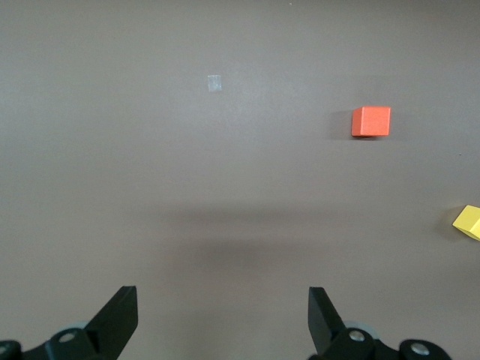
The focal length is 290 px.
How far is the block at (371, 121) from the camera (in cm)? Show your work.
Physical size ≈ 5.1 cm
Edges: (371, 106), (371, 136)
Size in the image = 136 - 106 = 30 px
Depth = focal length · physical size / size in the image = 290 · 5.1 / 30 = 49.3 cm
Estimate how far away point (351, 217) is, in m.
0.568
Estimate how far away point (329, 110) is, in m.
0.540
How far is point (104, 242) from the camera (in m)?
0.587
